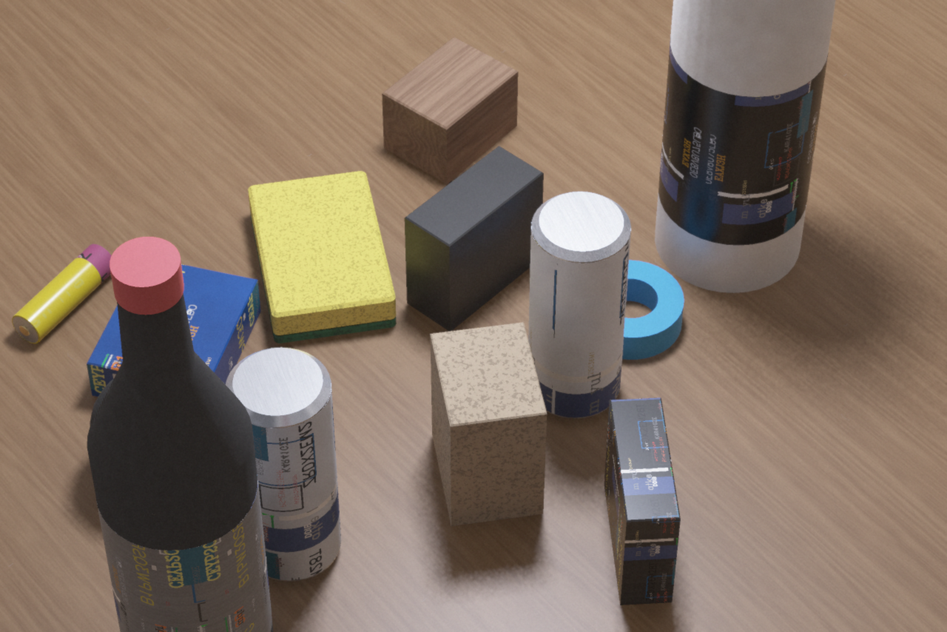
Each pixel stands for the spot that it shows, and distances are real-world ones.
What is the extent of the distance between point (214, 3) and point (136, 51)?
69 mm

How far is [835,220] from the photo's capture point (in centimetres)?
146.4

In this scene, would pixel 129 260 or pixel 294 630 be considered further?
pixel 294 630

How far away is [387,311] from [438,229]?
6.5 cm

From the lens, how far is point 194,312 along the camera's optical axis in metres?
1.371

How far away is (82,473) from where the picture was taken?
1.327m

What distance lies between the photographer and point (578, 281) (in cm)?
126.8

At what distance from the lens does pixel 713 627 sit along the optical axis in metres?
1.256

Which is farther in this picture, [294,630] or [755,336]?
[755,336]

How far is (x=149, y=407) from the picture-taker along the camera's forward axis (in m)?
1.058

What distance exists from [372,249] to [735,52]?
10.09 inches

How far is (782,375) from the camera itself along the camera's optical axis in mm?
1377

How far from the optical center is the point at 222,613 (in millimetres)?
1147

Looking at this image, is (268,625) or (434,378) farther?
(434,378)

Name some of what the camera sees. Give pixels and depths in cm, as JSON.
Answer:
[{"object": "can", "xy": [578, 301], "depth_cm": 127.9}]

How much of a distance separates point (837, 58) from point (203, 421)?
650mm

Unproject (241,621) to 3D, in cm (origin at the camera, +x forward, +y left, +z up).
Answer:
(116.2, 11.2, -14.8)

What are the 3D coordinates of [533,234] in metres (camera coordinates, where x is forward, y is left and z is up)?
(1.271, -0.032, 0.043)
